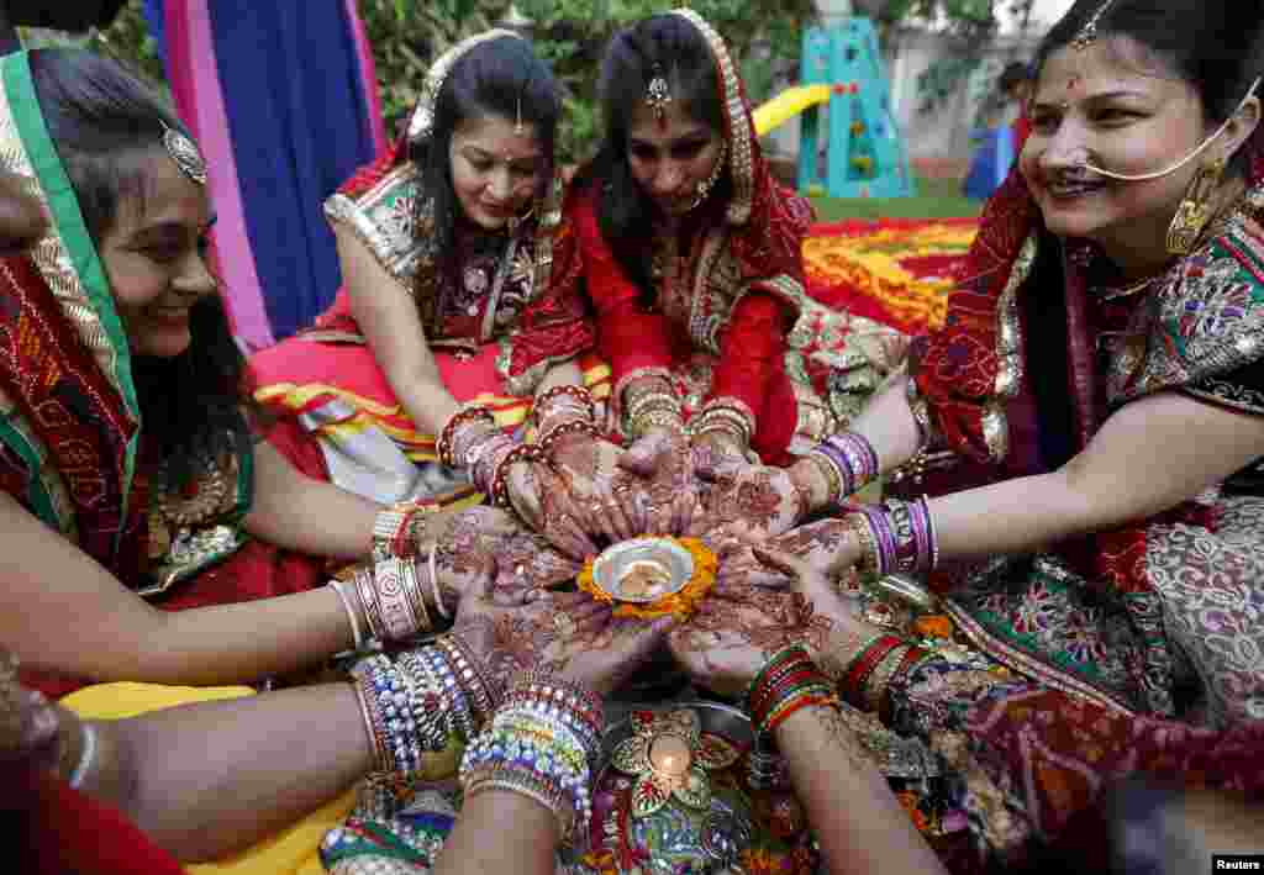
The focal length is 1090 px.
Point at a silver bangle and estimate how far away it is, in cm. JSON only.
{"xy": [435, 581], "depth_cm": 90.3}
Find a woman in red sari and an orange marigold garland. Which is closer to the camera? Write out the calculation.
Woman in red sari: at (443, 296), depth ≈ 132.4 cm
Orange marigold garland: at (670, 601), depth ≈ 81.9 cm
Comparison: 81.9 < 132.4
Answer: orange marigold garland
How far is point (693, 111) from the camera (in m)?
1.209
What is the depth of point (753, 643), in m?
0.786
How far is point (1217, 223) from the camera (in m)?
0.868
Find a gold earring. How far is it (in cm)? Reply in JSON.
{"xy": [1195, 209], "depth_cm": 86.2}
